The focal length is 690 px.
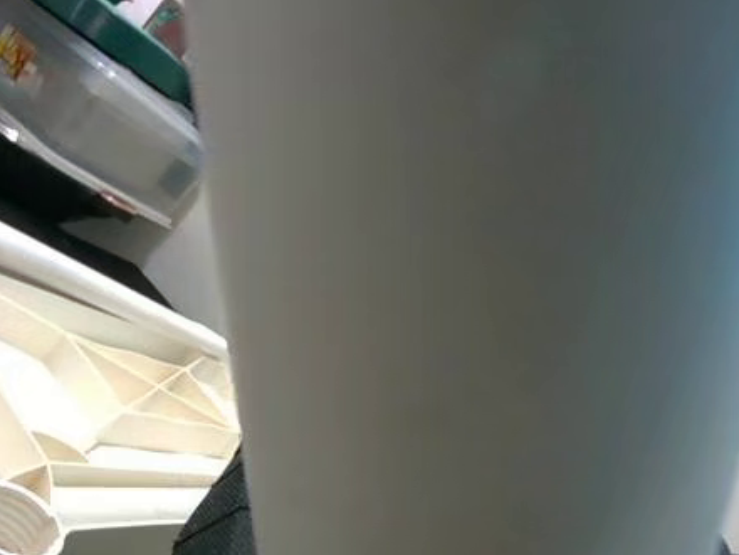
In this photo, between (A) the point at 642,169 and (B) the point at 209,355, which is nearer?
(A) the point at 642,169

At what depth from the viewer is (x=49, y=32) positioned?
88.6 cm

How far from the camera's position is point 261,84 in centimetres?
5.1

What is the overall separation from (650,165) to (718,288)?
0.012 metres

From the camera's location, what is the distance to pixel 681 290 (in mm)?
51

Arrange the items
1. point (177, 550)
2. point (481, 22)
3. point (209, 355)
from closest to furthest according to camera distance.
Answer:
point (481, 22) < point (177, 550) < point (209, 355)

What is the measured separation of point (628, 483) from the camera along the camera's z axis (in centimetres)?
5.6

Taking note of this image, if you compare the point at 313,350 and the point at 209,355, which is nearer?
the point at 313,350

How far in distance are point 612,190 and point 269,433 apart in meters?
0.037

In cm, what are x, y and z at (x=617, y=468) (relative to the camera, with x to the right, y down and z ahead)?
(2.0, 1.6, 5.5)

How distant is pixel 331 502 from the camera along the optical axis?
60 mm

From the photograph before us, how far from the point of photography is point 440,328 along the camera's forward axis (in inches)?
2.04

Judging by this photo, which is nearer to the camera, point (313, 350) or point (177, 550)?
point (313, 350)

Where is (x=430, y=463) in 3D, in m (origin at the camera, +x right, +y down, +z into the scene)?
(0.005, 0.015, 0.055)

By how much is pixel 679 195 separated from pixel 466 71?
0.018 metres

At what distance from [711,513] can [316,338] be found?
1.62 inches

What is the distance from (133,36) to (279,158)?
37.51 inches

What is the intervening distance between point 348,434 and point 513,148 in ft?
0.087

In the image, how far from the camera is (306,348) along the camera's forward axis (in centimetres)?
5.6

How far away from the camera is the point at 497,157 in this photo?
0.048 metres

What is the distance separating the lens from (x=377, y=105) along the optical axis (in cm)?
4.8

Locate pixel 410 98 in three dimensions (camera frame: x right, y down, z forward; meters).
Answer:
(0.003, -0.012, 0.047)

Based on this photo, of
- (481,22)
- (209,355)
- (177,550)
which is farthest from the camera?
(209,355)
